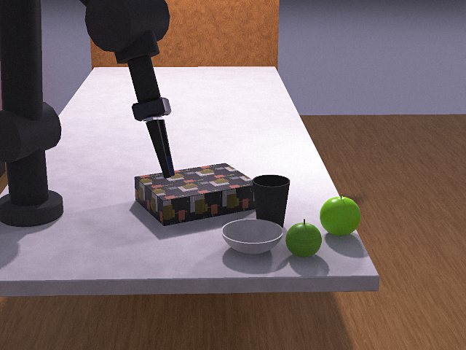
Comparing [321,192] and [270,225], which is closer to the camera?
[270,225]

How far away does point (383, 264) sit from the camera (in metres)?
3.400

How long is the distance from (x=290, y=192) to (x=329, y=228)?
26.8 cm

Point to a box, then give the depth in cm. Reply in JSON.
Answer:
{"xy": [195, 193], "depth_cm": 150.0}

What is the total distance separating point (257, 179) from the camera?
147.1 cm

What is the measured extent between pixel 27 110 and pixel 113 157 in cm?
50.1

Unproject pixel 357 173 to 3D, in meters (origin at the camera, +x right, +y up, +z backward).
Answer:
(0.777, 0.011, -4.631)

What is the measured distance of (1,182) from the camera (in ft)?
14.570

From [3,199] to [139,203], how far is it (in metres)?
0.279

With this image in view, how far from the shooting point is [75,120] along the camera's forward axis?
7.408ft

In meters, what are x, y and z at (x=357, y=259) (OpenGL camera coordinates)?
(0.223, -0.152, -1.335)

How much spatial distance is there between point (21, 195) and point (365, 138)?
415.2 cm

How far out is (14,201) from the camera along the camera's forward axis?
148.9 centimetres

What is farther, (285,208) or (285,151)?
(285,151)

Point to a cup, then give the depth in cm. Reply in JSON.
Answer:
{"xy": [271, 197], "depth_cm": 142.5}

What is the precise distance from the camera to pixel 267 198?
4.682 feet

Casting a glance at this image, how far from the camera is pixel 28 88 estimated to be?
1.409 meters

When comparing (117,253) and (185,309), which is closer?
(117,253)

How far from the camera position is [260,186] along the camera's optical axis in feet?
4.669
